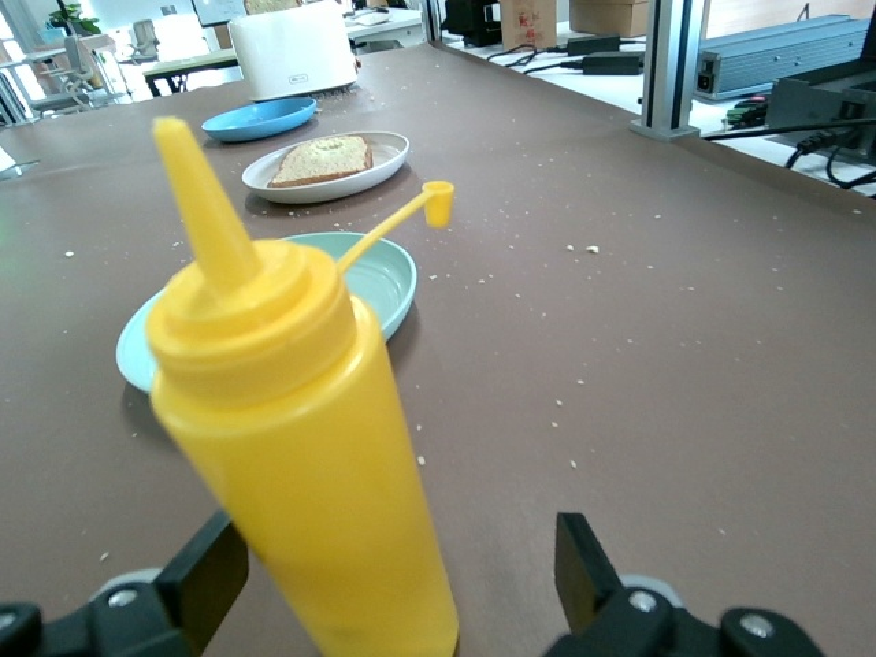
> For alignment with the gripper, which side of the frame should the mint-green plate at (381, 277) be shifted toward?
Right.
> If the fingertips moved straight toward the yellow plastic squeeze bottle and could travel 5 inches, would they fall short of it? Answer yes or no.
No.
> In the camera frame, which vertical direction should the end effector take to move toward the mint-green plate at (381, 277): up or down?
Up.
